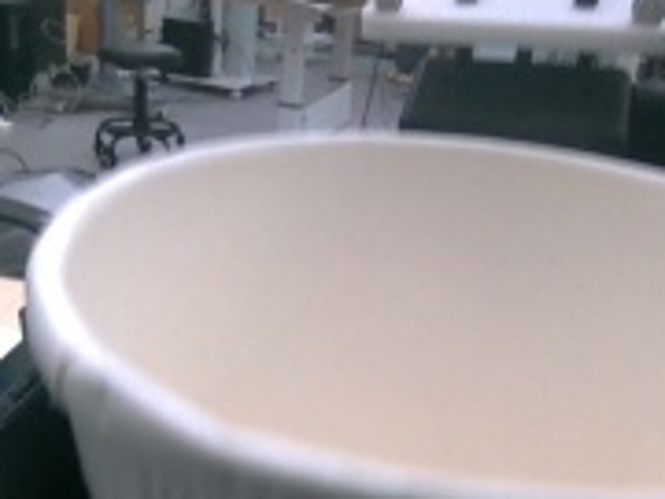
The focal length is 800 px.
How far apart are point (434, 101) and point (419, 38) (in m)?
0.012

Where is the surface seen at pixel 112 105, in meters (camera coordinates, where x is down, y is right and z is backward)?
(-0.674, -1.032, -3.923)

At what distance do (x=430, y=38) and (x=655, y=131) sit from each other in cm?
4.5

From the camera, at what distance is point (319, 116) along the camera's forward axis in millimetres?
2964

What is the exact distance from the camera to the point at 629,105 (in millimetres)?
144

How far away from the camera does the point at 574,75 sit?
145mm

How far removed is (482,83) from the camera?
149mm

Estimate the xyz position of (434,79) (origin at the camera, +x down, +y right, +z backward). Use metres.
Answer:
(-0.031, 0.019, -0.151)

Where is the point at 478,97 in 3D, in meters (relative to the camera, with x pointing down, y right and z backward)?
(-0.028, 0.027, -0.150)

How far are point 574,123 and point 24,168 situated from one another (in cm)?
303.6

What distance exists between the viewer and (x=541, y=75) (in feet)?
0.480

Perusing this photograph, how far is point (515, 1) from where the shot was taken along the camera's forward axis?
144mm

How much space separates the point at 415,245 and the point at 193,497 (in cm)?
5.3

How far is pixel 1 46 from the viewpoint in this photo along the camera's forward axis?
3879 mm

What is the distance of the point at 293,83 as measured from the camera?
2729mm

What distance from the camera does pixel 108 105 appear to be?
3.925m
